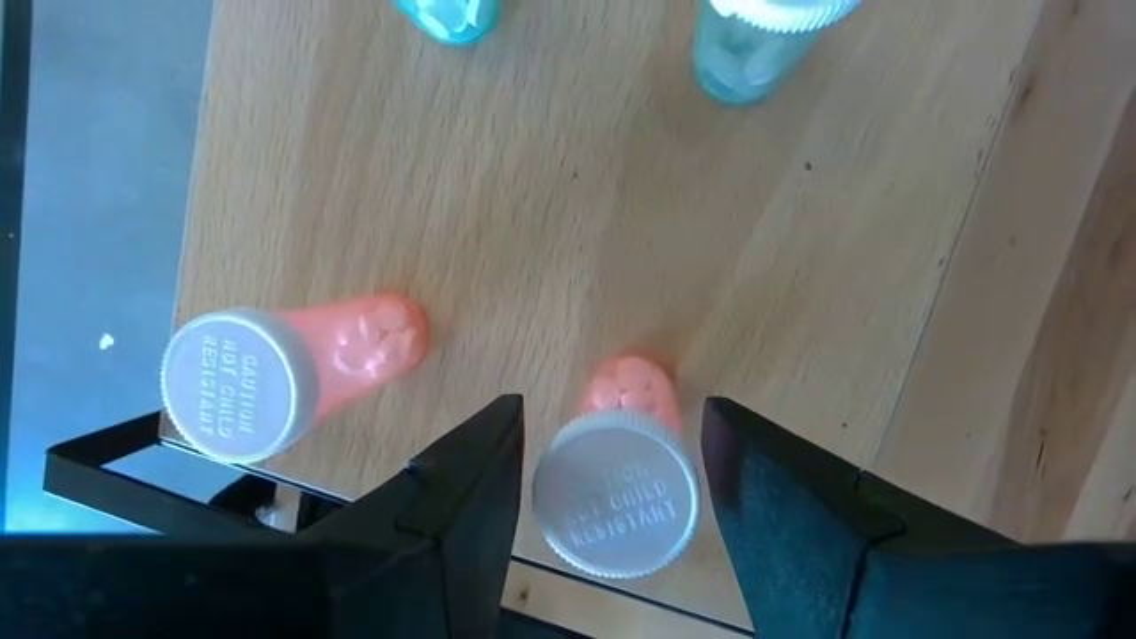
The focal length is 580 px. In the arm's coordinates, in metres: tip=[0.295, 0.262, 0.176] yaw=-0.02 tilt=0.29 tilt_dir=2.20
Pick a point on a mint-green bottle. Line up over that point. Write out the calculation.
Mint-green bottle: at (748, 73)
Where the gripper would land: (624, 424)
Gap right in the image: about 0.023 m
Gap up in the image: about 0.069 m
Image right, in the arm's axes = (cos(yaw), sin(yaw)) = (cos(-0.02), sin(-0.02)) = (1.000, -0.020)
Image up, in the arm's axes = (-sin(yaw), cos(yaw)) = (0.020, 1.000)
Move = gap right * image right + gap up * image up = 0.023 * (1.000, -0.020) + 0.069 * (0.020, 1.000) = (0.024, 0.069) m
Target = tip + move = (0.295, 0.262) + (0.024, 0.069) = (0.319, 0.331) m
Length of the move = sqrt(0.024^2 + 0.069^2) = 0.073 m
Lined up already (within 0.02 m)? 0.073 >= 0.02, so no
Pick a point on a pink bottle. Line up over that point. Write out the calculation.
Pink bottle: at (267, 370)
Where the gripper would land: (624, 424)
Gap right in the image: about -0.058 m
Gap up in the image: about 0.014 m
Image right, in the arm's axes = (cos(yaw), sin(yaw)) = (cos(-0.02), sin(-0.02)) = (1.000, -0.020)
Image up, in the arm's axes = (-sin(yaw), cos(yaw)) = (0.020, 1.000)
Move = gap right * image right + gap up * image up = -0.058 * (1.000, -0.020) + 0.014 * (0.020, 1.000) = (-0.058, 0.015) m
Target = tip + move = (0.295, 0.262) + (-0.058, 0.015) = (0.237, 0.277) m
Length of the move = sqrt((-0.058)^2 + 0.015^2) = 0.060 m
Lined up already (within 0.02 m)? 0.060 >= 0.02, so no
